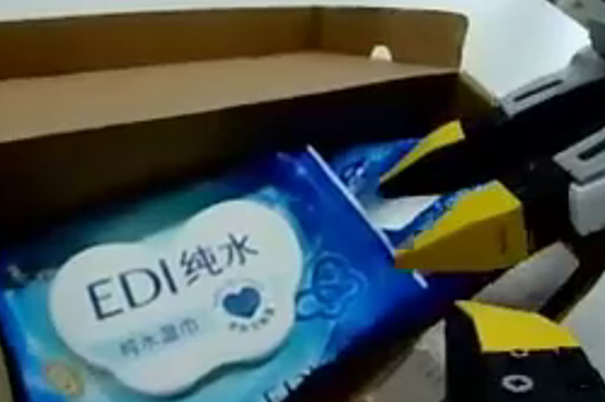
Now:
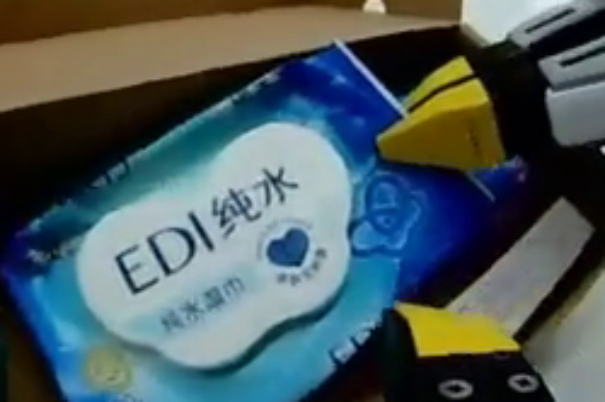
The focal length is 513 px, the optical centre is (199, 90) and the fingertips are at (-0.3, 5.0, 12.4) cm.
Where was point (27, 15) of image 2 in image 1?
[58, 50]
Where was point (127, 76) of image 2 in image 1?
[153, 109]
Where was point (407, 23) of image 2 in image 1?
[410, 70]
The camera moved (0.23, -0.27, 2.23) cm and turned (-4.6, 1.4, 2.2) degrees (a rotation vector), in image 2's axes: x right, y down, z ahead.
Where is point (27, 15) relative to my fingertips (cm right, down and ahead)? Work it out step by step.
Match in image 1: (58, 50)
Lens distortion: too large to triangulate
Depth: about 30.8 cm
Right of the camera: about -10.8 cm
Down from the camera: about -4.7 cm
From the fingertips = (right, down, depth) - fingertips = (-10.8, -4.7, 30.8) - (-0.3, 5.0, 12.4) = (-10.5, -9.7, 18.4) cm
Would closing now pinch that exact spot? no
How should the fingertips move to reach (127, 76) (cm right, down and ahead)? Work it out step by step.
Match in image 1: (153, 109)
Lens distortion: too large to triangulate
Depth: about 20.0 cm
Right of the camera = (x - centre x) * depth / focal length = (127 - 199) * 20.0 / 513 = -2.8 cm
Down from the camera = (y - centre y) * depth / focal length = (76 - 90) * 20.0 / 513 = -0.5 cm
From the fingertips = (right, down, depth) - fingertips = (-2.8, -0.5, 20.0) - (-0.3, 5.0, 12.4) = (-2.5, -5.5, 7.6) cm
Would closing now pinch that exact spot? no
